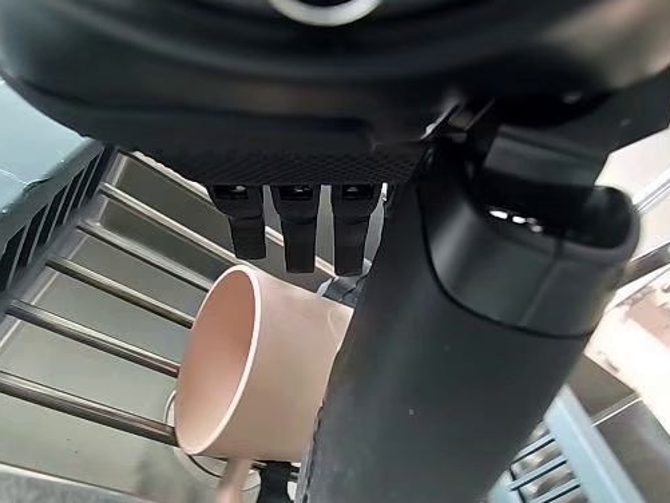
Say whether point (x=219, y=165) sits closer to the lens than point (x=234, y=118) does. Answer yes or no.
No.
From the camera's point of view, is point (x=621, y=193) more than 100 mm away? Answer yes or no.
No.
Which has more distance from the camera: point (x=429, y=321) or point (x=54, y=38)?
Point (x=429, y=321).
